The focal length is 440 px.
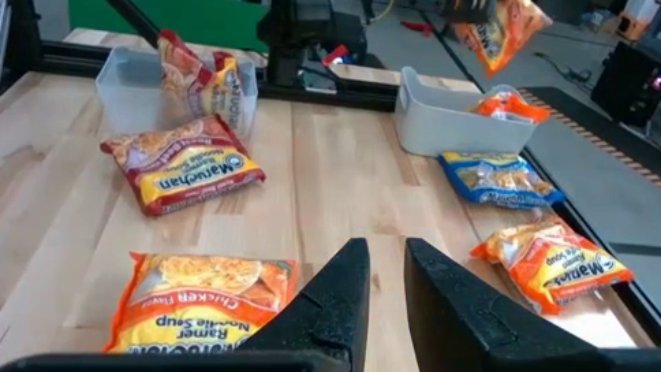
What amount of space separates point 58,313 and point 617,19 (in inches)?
231.97

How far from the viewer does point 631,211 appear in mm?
2155

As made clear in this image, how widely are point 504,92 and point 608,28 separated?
5362 millimetres

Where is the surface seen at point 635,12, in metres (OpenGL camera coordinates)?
(3.249, 1.838, -4.532)

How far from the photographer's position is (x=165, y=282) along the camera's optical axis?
348 mm

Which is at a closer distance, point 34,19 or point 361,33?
point 34,19

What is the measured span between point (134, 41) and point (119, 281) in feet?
1.775

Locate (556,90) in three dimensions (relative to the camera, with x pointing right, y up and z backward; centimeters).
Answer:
(175.8, 73.7, -335.7)

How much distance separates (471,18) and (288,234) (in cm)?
31.2

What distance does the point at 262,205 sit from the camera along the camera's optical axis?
1.611ft

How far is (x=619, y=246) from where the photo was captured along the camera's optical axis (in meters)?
1.910

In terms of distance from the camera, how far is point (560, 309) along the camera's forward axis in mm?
417

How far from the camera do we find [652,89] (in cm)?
291.2

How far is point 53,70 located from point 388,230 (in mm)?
521

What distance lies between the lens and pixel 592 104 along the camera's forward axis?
10.720 ft

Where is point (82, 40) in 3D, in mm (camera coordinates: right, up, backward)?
(-403, 237, -743)

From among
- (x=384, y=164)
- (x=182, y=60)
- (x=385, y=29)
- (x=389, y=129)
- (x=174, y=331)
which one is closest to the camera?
(x=174, y=331)

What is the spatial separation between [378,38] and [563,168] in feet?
6.018

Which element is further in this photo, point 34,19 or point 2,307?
point 34,19

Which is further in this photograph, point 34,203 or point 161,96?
point 161,96

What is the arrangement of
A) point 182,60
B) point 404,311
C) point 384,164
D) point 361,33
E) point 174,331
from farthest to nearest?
point 361,33, point 384,164, point 182,60, point 404,311, point 174,331

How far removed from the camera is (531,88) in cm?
333.0

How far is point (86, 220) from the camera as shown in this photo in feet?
1.411
